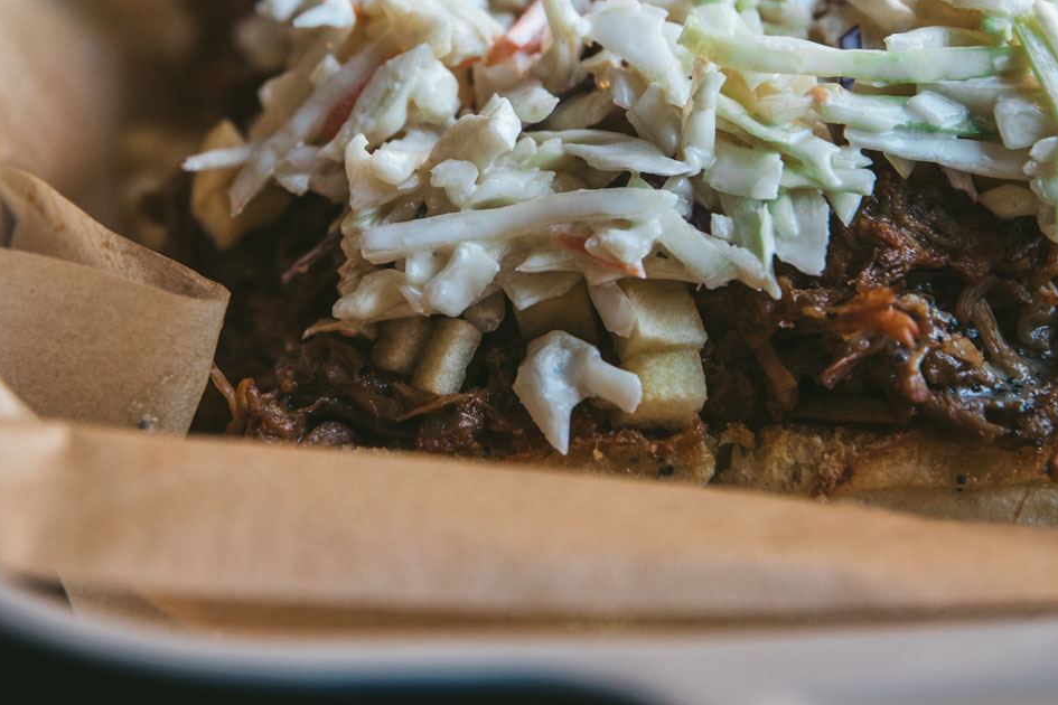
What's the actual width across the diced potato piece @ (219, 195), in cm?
I'd estimate 1.3 cm.
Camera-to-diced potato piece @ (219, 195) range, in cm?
Somewhere near 33.7 cm.
